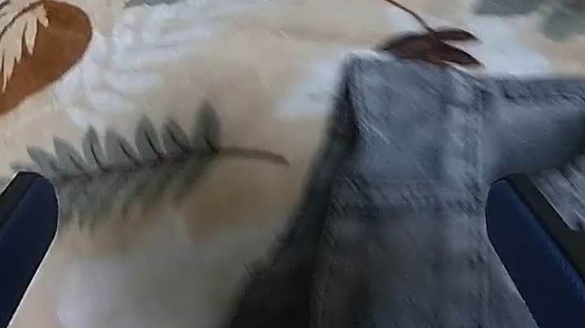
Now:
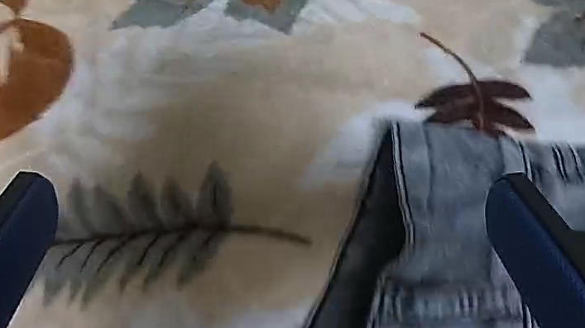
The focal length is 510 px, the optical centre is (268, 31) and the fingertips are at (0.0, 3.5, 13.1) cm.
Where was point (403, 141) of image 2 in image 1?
[361, 70]
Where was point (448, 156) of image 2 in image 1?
[401, 82]
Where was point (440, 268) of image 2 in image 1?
[393, 167]
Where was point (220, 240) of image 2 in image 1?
[211, 163]
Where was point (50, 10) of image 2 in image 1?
out of view
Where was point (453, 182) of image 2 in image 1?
[406, 103]
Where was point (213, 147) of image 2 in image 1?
[205, 91]
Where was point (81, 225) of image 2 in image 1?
[93, 162]
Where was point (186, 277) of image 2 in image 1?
[181, 196]
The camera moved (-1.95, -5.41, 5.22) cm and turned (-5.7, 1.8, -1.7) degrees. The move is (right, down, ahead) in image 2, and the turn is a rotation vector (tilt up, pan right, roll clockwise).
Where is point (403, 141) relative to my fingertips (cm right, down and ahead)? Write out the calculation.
In image 1: (361, 70)
Lens distortion: small
Corrected for the turn = (361, 70) rotated by (5.7, -1.8, 1.7) degrees = (344, 22)
Disparity in y = 22 - 141 = -119 px
Pixels from centre = 22 - 31 = -9 px
Depth = (focal length * move down - pixels from centre * move ahead) / disparity = (510 * (-5.41) - (-9) * 5.22) / (-119) = (-2759.1 - (-46.98)) / (-119) = -2712.12 / (-119) = 22.8 cm
Right of the camera ~ 6.3 cm
Down from the camera ~ 5.1 cm
From the fingertips = (right, down, depth) - fingertips = (6.3, 5.1, 22.8) - (0.0, 3.5, 13.1) = (6.3, 1.6, 9.7) cm
Between the fingers? no
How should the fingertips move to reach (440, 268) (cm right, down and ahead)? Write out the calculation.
In image 1: (393, 167)
Lens distortion: too large to triangulate
Depth by eye ~ 18.5 cm
Right of the camera ~ 7.1 cm
Down from the camera ~ 9.8 cm
From the fingertips = (right, down, depth) - fingertips = (7.1, 9.8, 18.5) - (0.0, 3.5, 13.1) = (7.1, 6.3, 5.4) cm
Between the fingers? no
